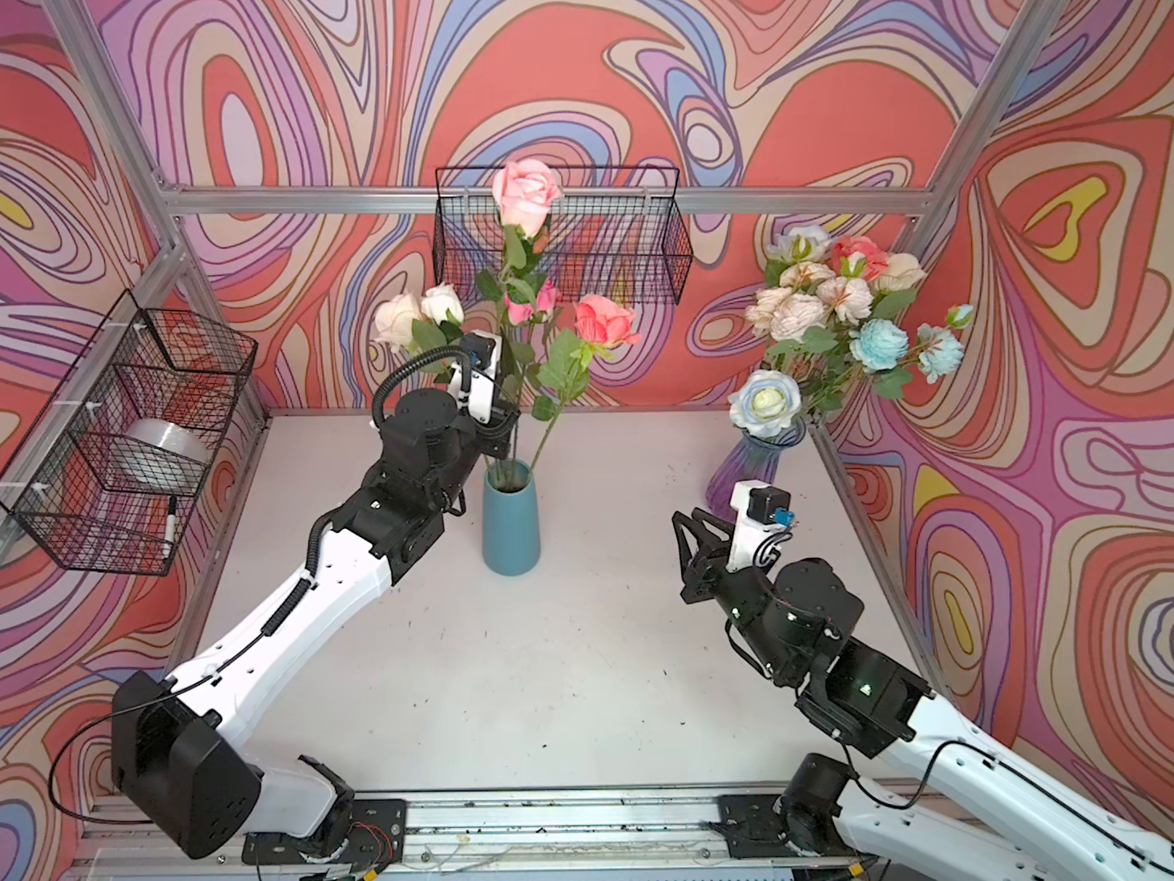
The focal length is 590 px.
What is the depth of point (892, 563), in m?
1.061
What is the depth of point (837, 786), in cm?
65.9
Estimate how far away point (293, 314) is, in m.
1.096
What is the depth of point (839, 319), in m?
0.805
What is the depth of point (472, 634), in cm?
92.4
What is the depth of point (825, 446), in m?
1.253
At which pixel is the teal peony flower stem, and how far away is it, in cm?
(881, 345), 79.6 cm
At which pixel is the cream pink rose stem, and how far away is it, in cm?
(893, 283), 83.2 cm
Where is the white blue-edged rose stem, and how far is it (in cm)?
(768, 401), 72.0 cm
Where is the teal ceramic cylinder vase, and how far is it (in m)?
(511, 546), 0.991 m
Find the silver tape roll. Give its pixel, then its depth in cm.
(179, 457), 71.6 cm
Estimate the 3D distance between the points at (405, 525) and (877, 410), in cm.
98.0
